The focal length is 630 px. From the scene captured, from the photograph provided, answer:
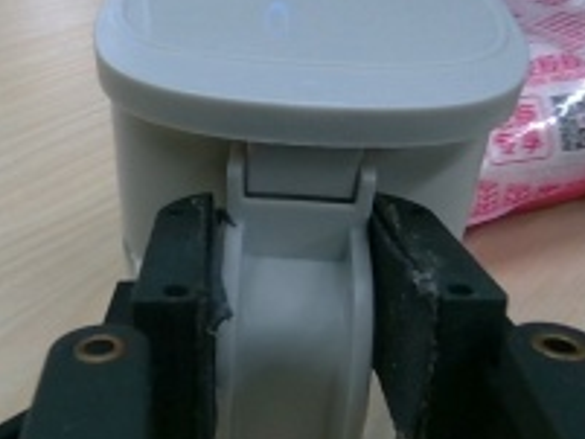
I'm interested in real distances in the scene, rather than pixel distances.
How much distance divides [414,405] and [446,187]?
0.04 m

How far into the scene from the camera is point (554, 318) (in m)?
0.22

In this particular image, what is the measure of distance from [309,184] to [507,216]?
0.19 meters

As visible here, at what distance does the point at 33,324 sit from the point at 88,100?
0.15 meters

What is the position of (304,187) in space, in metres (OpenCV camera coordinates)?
(0.002, -0.005, 0.092)

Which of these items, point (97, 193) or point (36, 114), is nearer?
point (97, 193)

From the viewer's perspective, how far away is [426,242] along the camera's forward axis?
8.6 centimetres

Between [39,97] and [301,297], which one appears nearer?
[301,297]

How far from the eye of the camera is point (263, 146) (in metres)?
0.09

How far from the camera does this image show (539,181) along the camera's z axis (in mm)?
235

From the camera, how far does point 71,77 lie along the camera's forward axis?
13.21 inches

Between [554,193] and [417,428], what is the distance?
186mm

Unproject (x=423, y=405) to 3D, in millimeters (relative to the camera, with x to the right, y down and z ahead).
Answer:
(16, 22, 78)

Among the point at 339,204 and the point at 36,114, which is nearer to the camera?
the point at 339,204

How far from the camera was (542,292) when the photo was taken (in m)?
0.23

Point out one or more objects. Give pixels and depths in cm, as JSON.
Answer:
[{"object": "grey handle", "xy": [292, 332], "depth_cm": 8.5}]

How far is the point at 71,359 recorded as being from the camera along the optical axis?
65 millimetres

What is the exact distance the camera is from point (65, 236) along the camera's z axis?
0.761 feet
